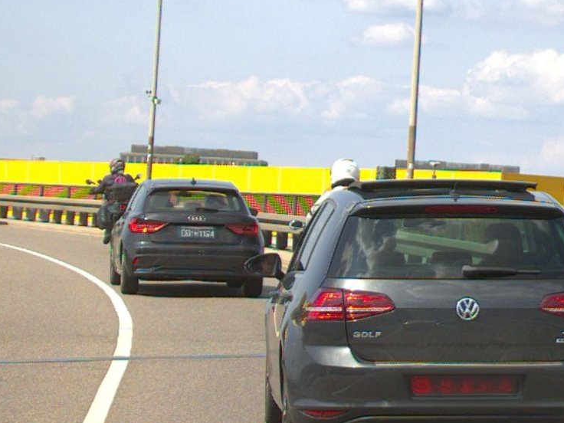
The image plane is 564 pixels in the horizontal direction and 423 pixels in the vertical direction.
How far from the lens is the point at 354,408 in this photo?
39.5 feet

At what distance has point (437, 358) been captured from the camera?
39.3 ft

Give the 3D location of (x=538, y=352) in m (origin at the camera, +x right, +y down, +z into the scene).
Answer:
(1.17, 0.64, 12.00)

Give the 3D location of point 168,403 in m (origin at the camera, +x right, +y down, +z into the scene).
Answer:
(-0.74, 1.25, 17.31)

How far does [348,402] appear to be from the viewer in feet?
39.9

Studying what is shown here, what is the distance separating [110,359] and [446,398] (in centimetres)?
954

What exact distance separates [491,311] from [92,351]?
10.3m

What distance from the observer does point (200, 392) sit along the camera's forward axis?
59.2 feet

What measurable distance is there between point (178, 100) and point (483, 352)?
5949 centimetres

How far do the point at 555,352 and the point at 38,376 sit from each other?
306 inches

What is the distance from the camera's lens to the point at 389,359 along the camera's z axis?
39.5 feet

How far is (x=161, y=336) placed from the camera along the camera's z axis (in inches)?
940

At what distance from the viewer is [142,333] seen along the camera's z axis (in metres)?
23.9

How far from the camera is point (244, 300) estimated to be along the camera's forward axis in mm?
30076

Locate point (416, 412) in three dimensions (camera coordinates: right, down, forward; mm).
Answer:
(614, 911, 11974)

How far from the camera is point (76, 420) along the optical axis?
52.5 feet
